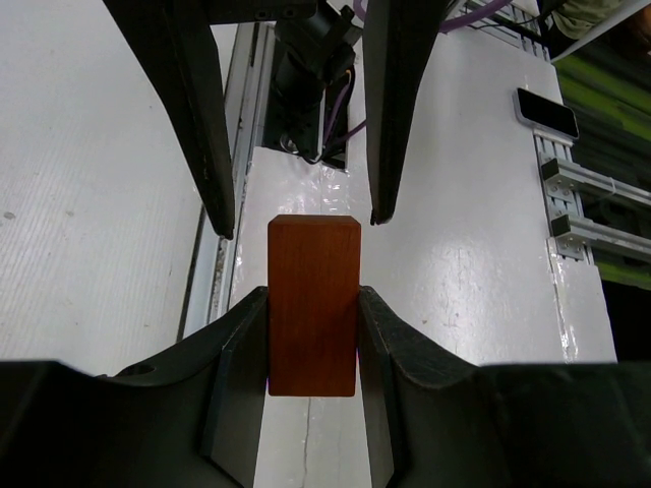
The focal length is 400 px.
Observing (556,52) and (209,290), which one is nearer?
(209,290)

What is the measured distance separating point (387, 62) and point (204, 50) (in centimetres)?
5.6

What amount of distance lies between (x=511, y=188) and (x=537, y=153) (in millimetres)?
128

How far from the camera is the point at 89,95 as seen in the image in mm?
418

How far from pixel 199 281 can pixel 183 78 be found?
0.328 meters

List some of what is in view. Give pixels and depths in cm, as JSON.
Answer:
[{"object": "block", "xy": [313, 305], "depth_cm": 13.0}]

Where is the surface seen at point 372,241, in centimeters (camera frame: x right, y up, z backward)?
(5.6, 1.0, -50.0)

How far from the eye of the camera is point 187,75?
98 mm

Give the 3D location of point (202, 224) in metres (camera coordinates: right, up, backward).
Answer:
(-0.134, 0.027, -0.424)

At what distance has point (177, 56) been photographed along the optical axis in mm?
95

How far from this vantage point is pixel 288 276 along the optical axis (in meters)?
0.129

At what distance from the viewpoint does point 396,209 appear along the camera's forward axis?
53.4 centimetres

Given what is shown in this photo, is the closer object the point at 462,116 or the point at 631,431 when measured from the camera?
the point at 631,431

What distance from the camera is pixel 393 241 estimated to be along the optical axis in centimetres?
51.3

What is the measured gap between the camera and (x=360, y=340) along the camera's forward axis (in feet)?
0.404

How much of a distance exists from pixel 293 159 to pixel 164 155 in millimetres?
149

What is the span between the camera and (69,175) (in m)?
0.383
